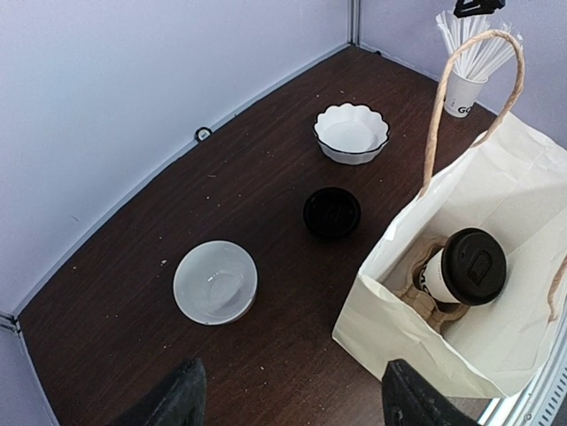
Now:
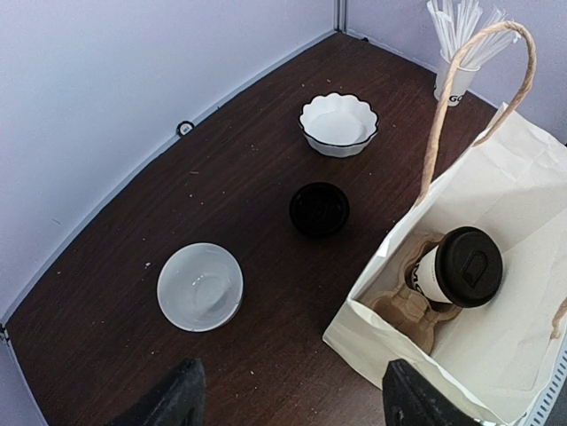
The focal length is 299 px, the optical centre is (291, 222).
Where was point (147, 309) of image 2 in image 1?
[161, 304]
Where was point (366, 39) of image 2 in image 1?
[378, 52]
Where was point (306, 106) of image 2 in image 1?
[320, 116]
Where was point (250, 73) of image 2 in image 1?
[266, 83]
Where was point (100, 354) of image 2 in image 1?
[112, 347]
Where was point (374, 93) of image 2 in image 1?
[385, 104]
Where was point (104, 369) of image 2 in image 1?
[115, 362]
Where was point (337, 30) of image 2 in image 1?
[350, 43]
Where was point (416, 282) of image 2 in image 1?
[424, 283]
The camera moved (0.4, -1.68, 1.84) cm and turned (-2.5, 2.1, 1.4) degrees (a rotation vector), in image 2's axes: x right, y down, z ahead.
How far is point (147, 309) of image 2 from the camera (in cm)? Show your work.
In image 1: (161, 304)
Lens distortion: too large to triangulate
Estimated depth ~ 40.9 cm
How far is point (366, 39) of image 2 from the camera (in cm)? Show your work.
In image 1: (378, 52)
Lens distortion: too large to triangulate
Estimated depth ~ 73.0 cm
